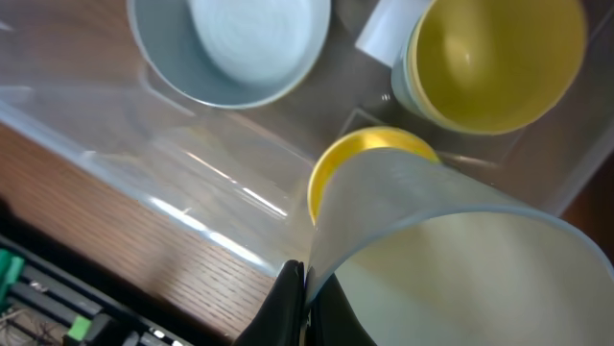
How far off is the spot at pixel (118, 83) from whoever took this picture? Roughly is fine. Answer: 268 mm
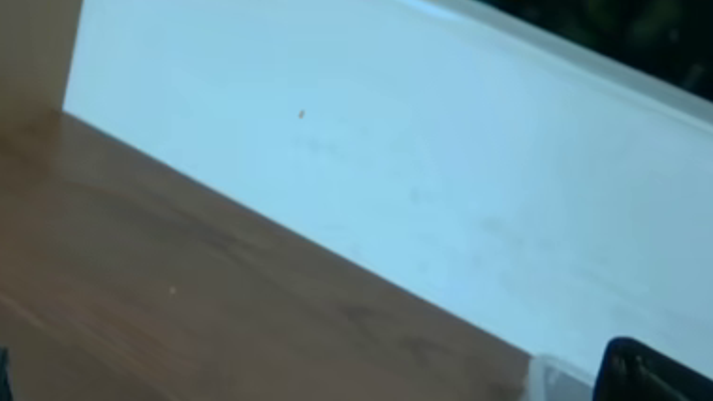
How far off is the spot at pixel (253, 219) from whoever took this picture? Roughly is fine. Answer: 869 mm
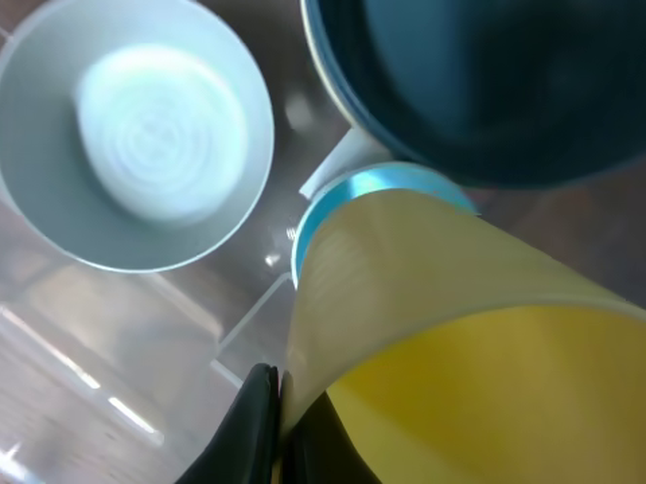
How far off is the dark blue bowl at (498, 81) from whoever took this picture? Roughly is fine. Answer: 249 mm
